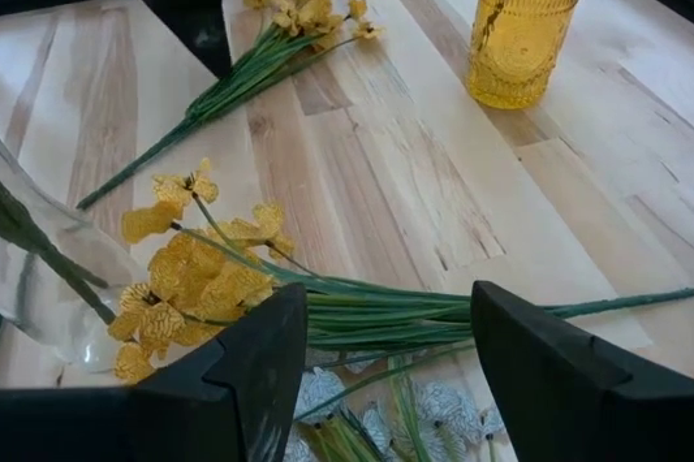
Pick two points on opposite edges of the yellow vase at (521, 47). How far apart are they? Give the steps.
Actual span: about 6.2 cm
Edge pixels: (471, 38), (557, 54)
Apparent span = sqrt((557 - 471)^2 + (54 - 38)^2) = 87 px
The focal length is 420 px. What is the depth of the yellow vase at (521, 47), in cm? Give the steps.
Depth = focal length * actual span / apparent span = 420 * 6.2 / 87 = 29.9 cm
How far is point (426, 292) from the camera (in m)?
0.240
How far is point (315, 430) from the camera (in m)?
0.184
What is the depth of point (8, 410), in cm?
3.5
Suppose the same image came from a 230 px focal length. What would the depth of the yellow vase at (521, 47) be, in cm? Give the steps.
Depth = focal length * actual span / apparent span = 230 * 6.2 / 87 = 16.4 cm
